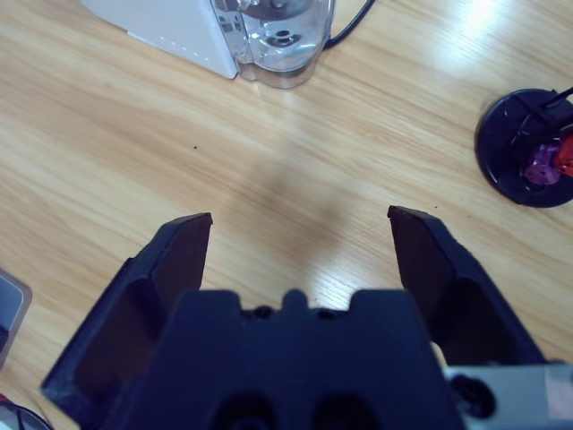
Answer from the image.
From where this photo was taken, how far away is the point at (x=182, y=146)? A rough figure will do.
10 inches
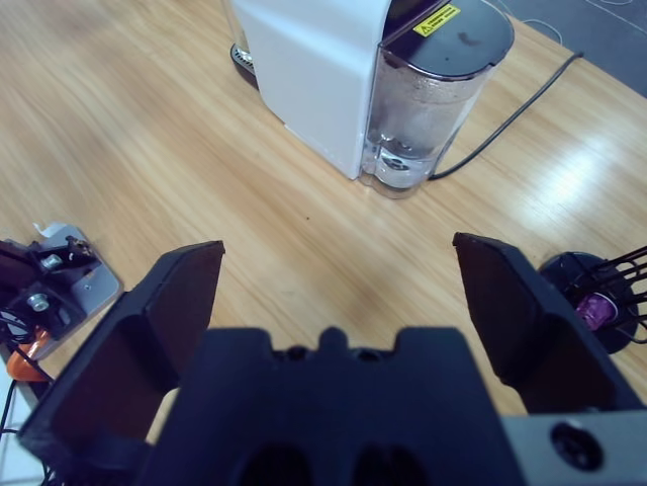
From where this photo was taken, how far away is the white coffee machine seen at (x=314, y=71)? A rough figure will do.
11 inches
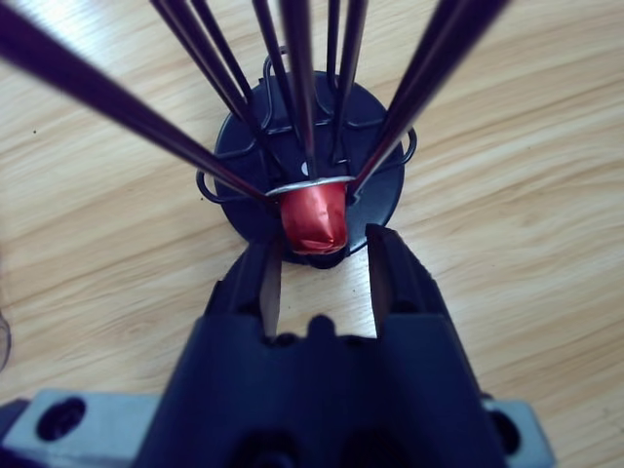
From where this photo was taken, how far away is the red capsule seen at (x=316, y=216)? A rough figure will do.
4 inches
